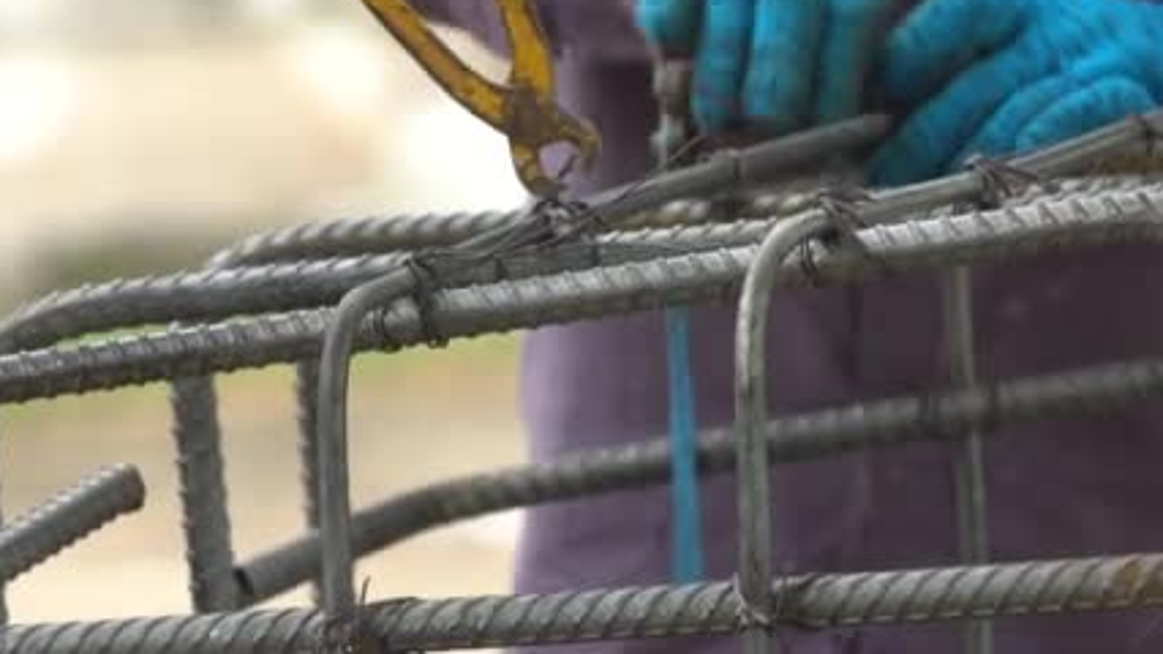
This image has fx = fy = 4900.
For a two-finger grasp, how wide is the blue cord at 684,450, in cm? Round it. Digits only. 1
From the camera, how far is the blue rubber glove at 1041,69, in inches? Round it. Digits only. 75
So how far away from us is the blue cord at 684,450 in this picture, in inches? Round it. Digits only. 72
